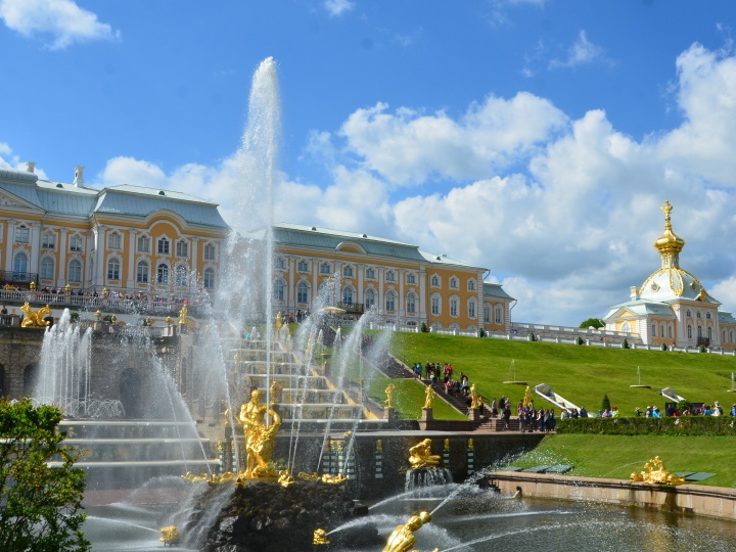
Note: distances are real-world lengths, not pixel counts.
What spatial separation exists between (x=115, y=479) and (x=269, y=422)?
8511 millimetres

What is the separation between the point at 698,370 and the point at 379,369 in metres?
27.2

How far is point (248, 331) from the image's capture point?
45920 mm

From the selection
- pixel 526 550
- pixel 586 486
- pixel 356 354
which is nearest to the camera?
pixel 526 550

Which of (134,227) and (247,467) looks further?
(134,227)

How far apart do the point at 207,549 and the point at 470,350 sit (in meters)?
40.7

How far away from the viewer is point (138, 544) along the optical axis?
52.0 ft

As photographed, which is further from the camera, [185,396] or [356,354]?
[356,354]

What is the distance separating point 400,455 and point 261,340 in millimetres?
18837

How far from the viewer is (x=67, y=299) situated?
5004 centimetres

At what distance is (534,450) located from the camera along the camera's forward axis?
29568 millimetres

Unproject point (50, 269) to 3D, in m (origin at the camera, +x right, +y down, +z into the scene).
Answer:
(-26.11, -0.52, 63.42)

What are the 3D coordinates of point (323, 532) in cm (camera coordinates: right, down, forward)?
(-91, 525, 1551)

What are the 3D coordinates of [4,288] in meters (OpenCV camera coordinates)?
(-23.64, 0.86, 50.17)

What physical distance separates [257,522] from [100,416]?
71.1 feet

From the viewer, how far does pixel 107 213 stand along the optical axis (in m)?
64.2

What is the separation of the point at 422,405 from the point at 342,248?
42.0 meters

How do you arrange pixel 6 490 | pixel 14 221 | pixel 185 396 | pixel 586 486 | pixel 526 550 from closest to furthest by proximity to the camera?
pixel 6 490, pixel 526 550, pixel 586 486, pixel 185 396, pixel 14 221

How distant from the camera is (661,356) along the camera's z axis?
202 ft

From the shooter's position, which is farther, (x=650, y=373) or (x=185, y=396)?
(x=650, y=373)

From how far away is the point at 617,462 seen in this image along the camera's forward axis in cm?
2542

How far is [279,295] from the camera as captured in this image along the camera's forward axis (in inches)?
2885

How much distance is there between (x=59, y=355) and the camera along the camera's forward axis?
35.7 m
